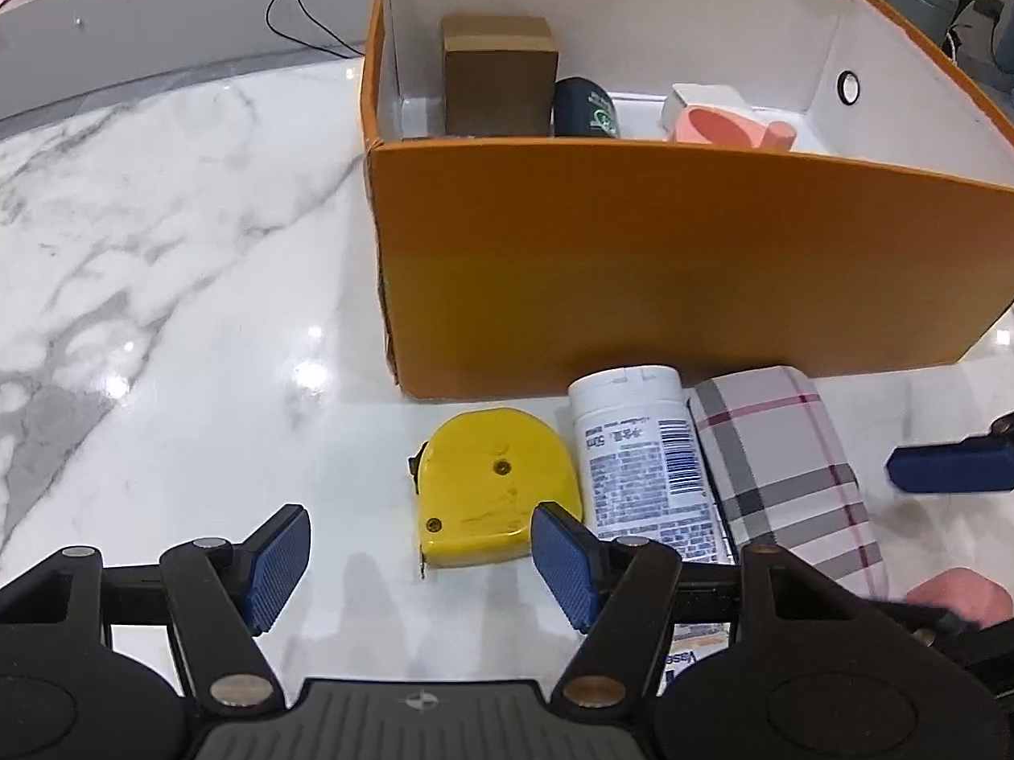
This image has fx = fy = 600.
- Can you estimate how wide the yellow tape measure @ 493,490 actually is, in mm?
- Best guess: 52 mm.
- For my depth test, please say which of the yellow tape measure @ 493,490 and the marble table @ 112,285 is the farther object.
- The marble table lies farther out.
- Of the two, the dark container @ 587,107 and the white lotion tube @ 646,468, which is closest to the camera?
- The nearer one is the white lotion tube.
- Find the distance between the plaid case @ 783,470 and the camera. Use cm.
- It's 17.7 cm away.
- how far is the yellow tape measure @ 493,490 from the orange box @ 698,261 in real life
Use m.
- About 0.093 m apart.
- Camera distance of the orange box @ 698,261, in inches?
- It's about 6.3 in away.
